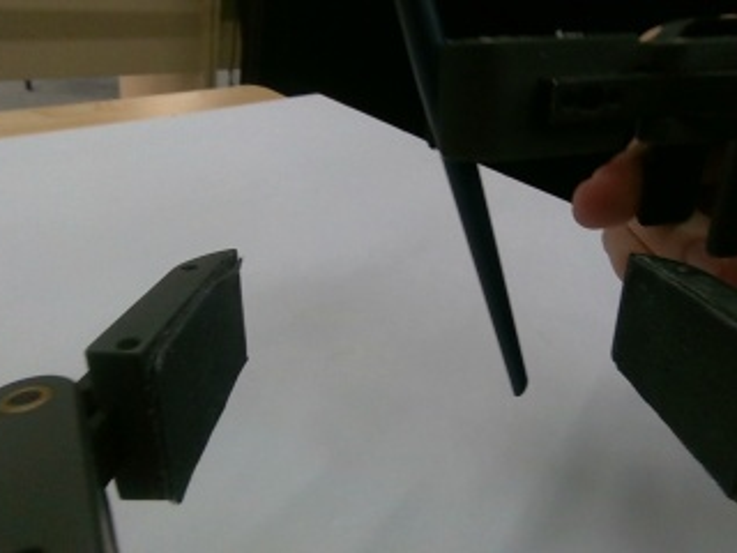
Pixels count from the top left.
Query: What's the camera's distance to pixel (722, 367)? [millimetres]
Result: 71 millimetres
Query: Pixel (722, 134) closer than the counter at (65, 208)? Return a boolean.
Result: true
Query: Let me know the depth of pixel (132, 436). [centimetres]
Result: 7.2 centimetres
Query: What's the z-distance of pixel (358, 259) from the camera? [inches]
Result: 12.4 inches
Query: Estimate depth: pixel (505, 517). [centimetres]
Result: 19.0 centimetres
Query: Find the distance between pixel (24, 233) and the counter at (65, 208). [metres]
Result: 0.033 metres
